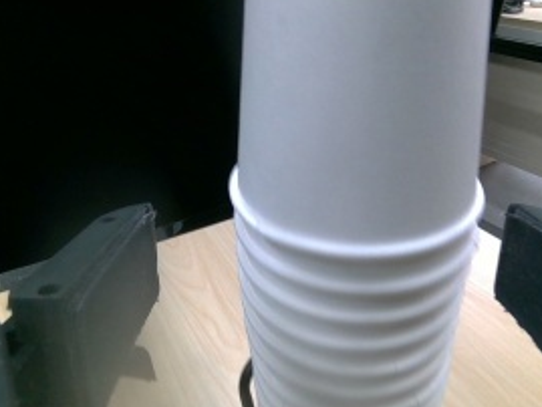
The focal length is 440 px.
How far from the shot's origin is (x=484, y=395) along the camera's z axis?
350mm

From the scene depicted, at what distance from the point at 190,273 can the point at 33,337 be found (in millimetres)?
446

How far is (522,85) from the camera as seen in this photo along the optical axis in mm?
1395

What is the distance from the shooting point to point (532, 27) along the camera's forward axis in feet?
4.28

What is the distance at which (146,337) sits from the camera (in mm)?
426

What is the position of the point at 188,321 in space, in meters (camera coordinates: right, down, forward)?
(-0.082, 0.117, 0.439)

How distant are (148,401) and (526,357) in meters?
0.33

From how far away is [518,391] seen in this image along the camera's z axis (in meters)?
0.35

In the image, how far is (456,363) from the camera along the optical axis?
378 millimetres

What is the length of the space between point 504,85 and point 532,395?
4.474 ft

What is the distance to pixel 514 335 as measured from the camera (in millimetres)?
401

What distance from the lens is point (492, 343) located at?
395 mm

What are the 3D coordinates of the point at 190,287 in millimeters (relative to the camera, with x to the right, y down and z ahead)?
(-88, 92, 484)

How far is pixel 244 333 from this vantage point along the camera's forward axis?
0.42 metres

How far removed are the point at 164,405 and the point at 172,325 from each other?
0.292 ft

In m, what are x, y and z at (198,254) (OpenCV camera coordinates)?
(-0.087, 0.062, 0.533)
